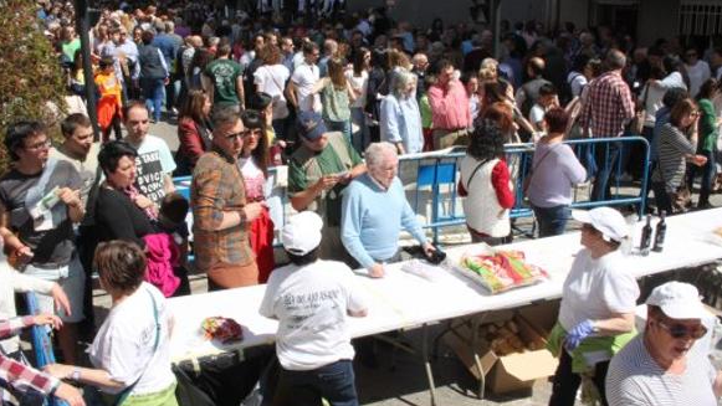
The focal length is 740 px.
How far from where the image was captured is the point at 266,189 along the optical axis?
227 inches

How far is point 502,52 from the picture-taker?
1428cm

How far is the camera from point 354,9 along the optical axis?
2650cm

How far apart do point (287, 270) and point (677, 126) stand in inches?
212

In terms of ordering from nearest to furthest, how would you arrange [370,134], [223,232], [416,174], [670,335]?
[670,335] → [223,232] → [416,174] → [370,134]

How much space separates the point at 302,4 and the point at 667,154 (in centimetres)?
2113

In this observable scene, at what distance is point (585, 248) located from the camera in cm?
386

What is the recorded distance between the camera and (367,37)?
1899cm

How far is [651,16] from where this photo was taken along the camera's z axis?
1565 centimetres

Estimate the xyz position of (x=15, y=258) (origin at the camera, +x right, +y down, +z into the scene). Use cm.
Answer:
(-214, 35, 458)

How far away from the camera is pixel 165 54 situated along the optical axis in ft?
45.5

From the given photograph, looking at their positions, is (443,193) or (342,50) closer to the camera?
(443,193)

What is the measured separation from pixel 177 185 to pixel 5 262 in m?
2.58

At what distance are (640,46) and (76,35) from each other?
11528mm

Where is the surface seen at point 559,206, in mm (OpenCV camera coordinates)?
(1633, 31, 6054)

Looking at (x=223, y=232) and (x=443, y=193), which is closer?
(x=223, y=232)

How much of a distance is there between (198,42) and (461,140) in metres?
6.12

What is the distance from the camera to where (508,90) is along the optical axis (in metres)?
8.56

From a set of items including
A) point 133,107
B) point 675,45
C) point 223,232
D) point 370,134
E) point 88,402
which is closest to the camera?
point 88,402

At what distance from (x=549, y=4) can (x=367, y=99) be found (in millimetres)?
9514

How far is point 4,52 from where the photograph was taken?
227 inches

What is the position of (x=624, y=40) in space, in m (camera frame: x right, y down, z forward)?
(5.00, -3.09, 14.01)

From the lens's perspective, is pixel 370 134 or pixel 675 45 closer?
pixel 370 134
